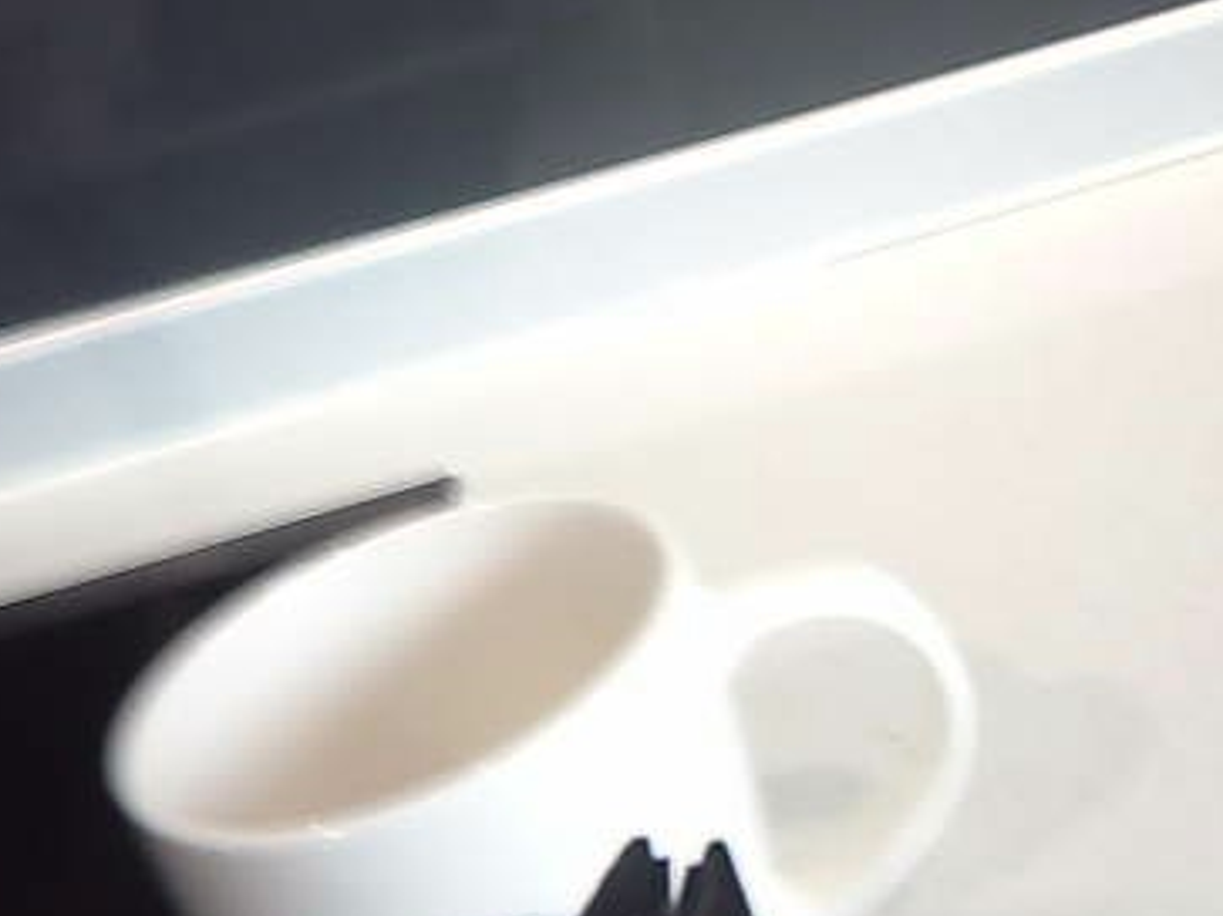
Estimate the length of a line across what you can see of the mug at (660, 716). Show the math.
Physical size ≈ 12.0 cm
Edge pixels: (186, 914), (926, 606)
Size in the image = √((926 − 186)² + (914 − 606)²) = 802 px
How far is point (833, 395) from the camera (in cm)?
48.5
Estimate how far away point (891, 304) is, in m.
0.538
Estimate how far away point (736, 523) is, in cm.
42.7
